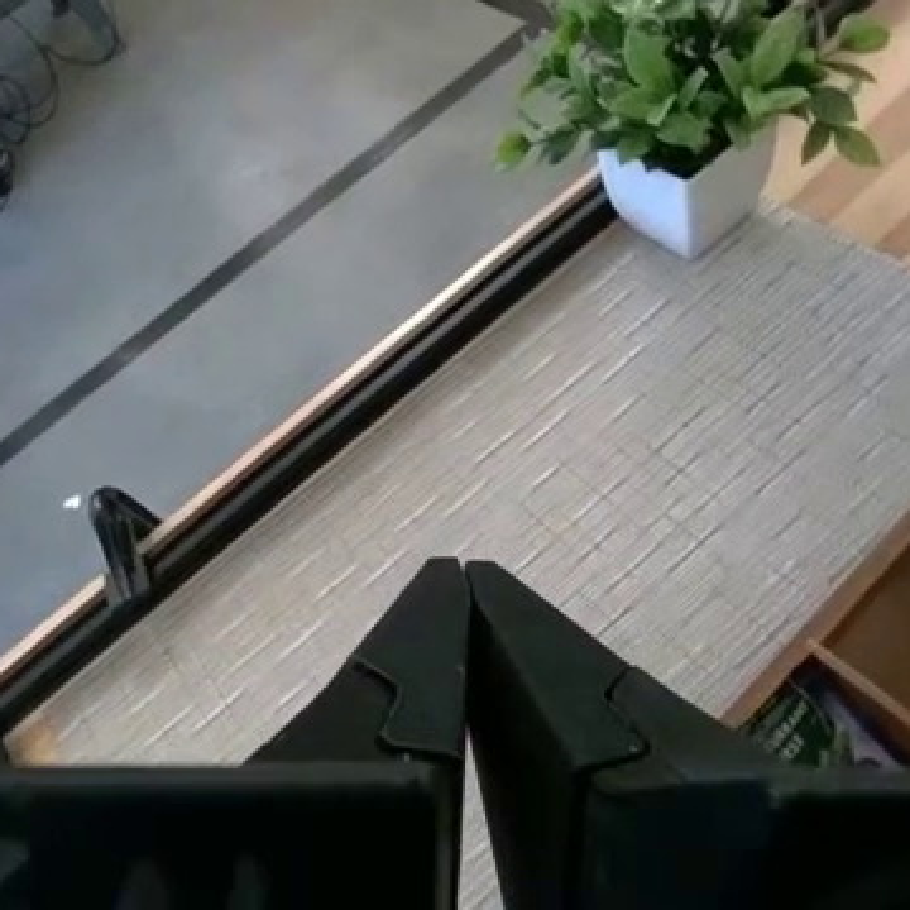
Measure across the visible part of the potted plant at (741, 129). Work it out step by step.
Actual size ~ 16.7 cm
Edges: (523, 117), (869, 137)
Size in the image = sqrt((869 - 523)**2 + (137 - 117)**2) = 347 px
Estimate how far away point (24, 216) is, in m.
2.458
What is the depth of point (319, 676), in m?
0.402
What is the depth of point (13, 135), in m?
2.719
